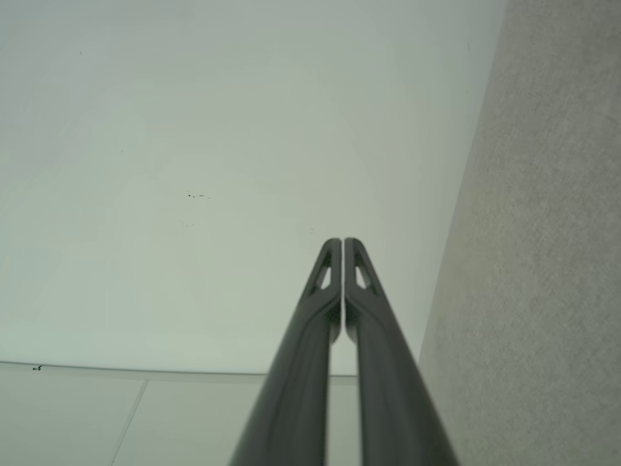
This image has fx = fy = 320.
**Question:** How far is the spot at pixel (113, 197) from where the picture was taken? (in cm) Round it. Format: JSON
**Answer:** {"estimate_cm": 73}

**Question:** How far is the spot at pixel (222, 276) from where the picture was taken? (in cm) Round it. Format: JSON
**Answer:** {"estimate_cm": 84}

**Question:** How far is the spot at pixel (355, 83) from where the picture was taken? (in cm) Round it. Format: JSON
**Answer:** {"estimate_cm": 53}

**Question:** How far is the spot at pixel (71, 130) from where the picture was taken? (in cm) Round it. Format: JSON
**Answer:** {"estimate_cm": 65}

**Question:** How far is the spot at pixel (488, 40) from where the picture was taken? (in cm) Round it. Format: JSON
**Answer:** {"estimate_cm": 46}

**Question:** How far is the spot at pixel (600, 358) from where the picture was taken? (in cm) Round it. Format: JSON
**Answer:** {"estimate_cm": 15}

